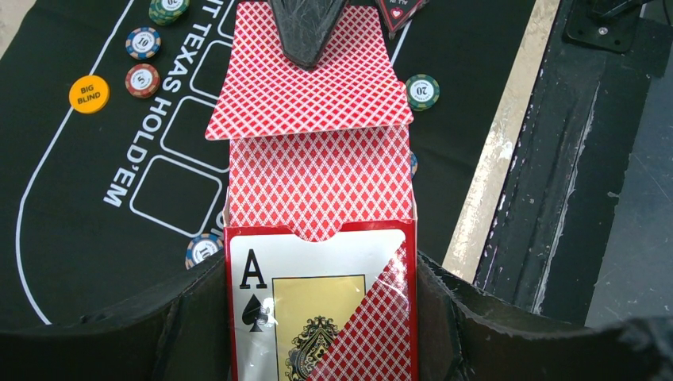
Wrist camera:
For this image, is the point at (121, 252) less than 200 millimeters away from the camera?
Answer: nope
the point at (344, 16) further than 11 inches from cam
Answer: nope
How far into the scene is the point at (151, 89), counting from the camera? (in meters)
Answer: 0.398
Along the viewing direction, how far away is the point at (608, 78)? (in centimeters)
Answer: 37.6
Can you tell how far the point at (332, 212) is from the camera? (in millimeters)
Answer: 113
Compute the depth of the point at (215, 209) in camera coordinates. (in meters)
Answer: 0.379
